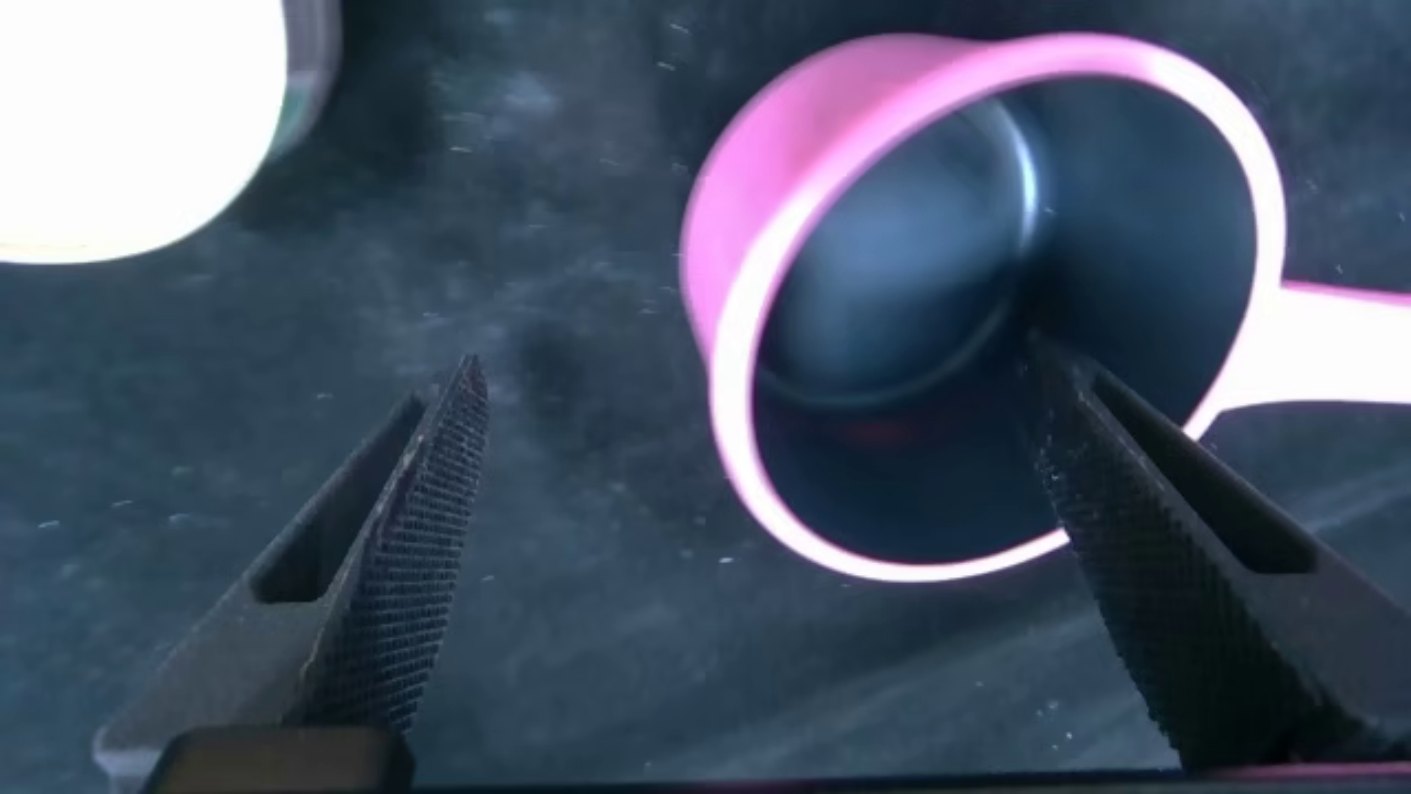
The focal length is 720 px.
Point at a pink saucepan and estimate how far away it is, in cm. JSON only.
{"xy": [966, 190], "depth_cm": 14.8}
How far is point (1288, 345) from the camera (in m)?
0.12
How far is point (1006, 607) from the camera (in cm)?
21.7
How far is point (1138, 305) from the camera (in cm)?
12.8
